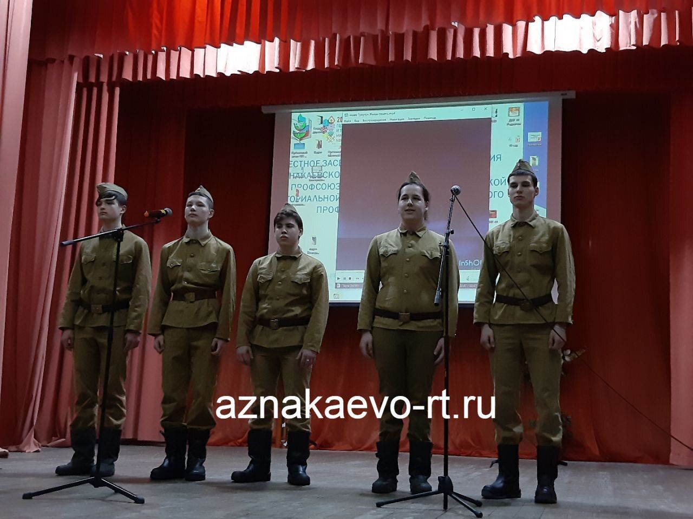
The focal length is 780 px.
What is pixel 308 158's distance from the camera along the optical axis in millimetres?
6285

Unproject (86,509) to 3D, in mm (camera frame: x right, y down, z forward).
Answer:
(-923, 889, 2758)

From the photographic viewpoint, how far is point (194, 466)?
374cm

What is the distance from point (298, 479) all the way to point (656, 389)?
10.2 feet

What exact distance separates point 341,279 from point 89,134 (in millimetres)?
2293

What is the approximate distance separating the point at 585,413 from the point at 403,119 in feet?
8.62

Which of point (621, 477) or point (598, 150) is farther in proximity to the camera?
point (598, 150)

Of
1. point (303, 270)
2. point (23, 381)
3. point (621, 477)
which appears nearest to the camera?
point (303, 270)

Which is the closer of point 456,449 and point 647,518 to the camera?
point 647,518

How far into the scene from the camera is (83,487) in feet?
10.8

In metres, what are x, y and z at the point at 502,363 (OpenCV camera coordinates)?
(0.67, 0.45, 3.35)

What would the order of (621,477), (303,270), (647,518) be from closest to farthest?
1. (647,518)
2. (303,270)
3. (621,477)

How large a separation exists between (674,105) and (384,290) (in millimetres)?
3198

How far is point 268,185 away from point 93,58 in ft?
5.57

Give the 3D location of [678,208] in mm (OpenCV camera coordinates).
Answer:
(2331, -355, 5441)

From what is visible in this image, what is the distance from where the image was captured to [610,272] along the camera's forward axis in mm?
5773

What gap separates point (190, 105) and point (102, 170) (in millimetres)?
969

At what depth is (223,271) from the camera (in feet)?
12.8

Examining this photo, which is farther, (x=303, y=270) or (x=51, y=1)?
(x=51, y=1)

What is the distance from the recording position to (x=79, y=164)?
6035 mm

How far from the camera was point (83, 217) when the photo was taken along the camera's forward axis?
5980 mm

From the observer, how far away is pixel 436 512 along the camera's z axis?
9.45 feet

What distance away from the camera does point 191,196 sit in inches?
155
